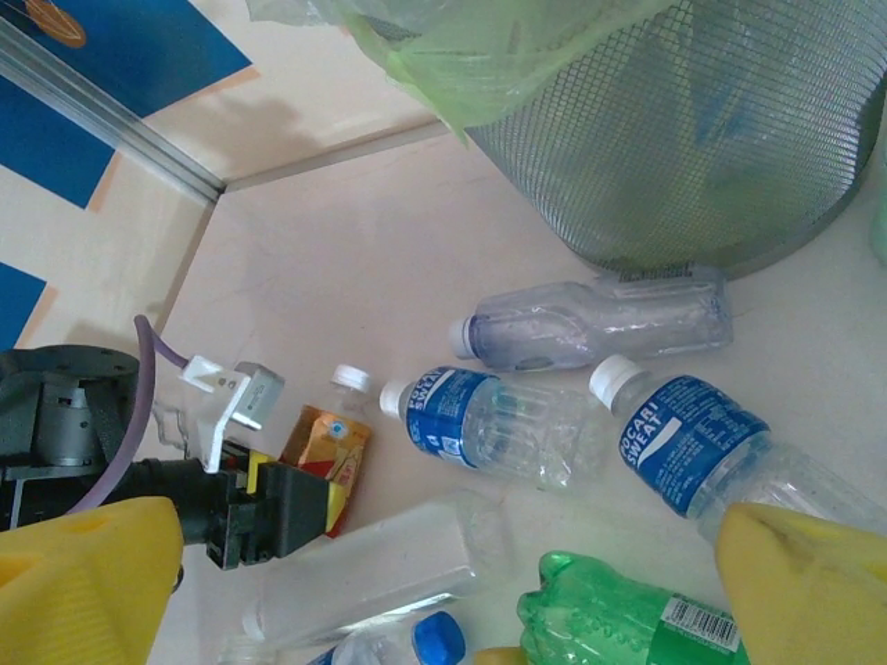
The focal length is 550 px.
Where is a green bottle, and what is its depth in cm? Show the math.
Location: (592, 615)
Edges: (519, 608), (710, 608)
Span in pixels = 710 − 519 = 191 px
Physical span ≈ 9.1 cm
Depth = focal length × physical span / span in pixels = 550 × 9.1 / 191 = 26.2 cm
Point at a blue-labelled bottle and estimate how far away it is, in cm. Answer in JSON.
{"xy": [546, 437], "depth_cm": 30.4}
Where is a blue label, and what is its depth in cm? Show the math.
Location: (688, 426)
Edges: (644, 479), (726, 396)
Span in pixels = √((726 − 644)² + (479 − 396)²) = 117 px
Physical span ≈ 5.8 cm
Depth = focal length × physical span / span in pixels = 550 × 5.8 / 117 = 27.3 cm
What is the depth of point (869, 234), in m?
0.31
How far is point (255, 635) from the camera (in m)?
0.38
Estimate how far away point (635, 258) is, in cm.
33.7
